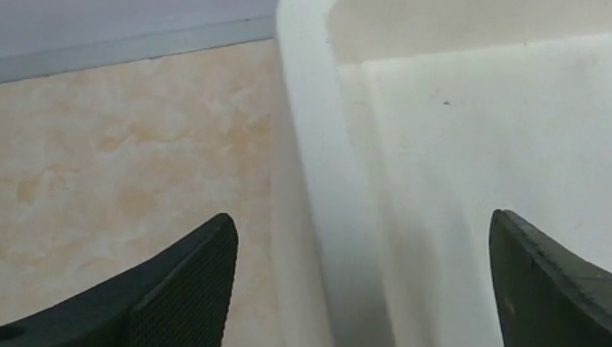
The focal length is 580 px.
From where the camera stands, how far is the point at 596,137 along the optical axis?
0.187 m

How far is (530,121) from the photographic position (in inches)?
7.39

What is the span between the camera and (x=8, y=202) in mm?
419

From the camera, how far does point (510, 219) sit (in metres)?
0.131

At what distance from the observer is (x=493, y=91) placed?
0.191 meters

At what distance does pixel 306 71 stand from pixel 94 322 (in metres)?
0.090

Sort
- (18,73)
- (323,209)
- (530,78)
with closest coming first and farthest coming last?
1. (323,209)
2. (530,78)
3. (18,73)

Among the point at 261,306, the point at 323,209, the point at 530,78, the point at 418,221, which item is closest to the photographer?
the point at 323,209

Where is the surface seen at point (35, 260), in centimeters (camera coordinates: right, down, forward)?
(-17.8, 5.7, 40.5)

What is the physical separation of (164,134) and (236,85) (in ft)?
0.224

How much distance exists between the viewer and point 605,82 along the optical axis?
0.638ft

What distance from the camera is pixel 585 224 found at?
0.175m

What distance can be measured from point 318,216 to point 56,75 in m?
0.378

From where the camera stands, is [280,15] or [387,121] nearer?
[280,15]

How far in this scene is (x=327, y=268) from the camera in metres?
0.141

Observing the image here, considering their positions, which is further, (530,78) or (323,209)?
(530,78)

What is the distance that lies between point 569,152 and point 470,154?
0.035 metres

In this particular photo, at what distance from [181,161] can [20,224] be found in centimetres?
11.3

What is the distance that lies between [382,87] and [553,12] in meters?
0.062

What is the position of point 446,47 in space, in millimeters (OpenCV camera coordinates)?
(48, -43, 191)

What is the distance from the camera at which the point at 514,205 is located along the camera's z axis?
0.579 feet

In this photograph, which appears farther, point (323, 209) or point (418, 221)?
point (418, 221)

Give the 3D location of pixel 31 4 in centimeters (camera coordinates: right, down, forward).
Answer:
(-20.1, -12.5, 44.1)
